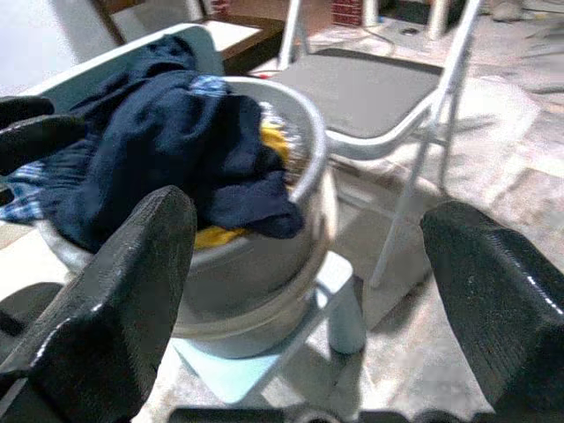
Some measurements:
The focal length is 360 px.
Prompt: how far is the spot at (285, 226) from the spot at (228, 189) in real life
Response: The spot at (228, 189) and the spot at (285, 226) sit about 5.3 centimetres from each other.

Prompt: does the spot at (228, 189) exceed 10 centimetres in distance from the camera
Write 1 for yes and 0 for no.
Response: 1

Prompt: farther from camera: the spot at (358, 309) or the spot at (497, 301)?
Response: Of the spot at (358, 309) and the spot at (497, 301), the camera is farther from the spot at (358, 309).

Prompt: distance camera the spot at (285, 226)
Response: Along the camera's viewing axis, the spot at (285, 226) is 28.2 centimetres out.

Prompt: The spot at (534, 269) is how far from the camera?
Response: Seen from the camera, the spot at (534, 269) lies at a depth of 6.5 centimetres.

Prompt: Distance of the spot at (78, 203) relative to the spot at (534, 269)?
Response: The spot at (78, 203) lies at a distance from the spot at (534, 269) of about 32.6 centimetres.

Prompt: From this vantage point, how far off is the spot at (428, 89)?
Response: The spot at (428, 89) appears at a camera distance of 72.7 centimetres.

